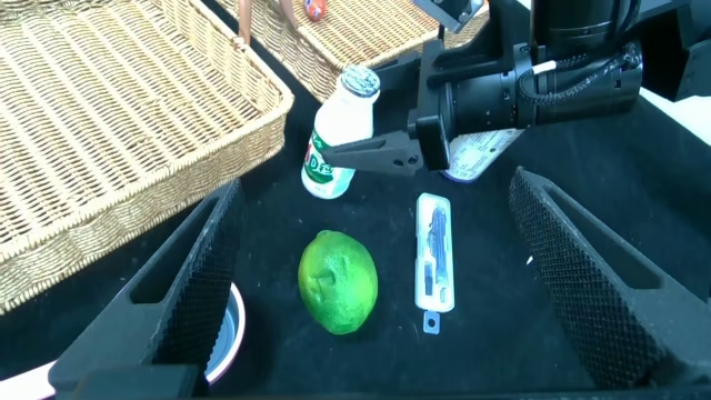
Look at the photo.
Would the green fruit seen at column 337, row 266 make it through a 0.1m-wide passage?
Yep.
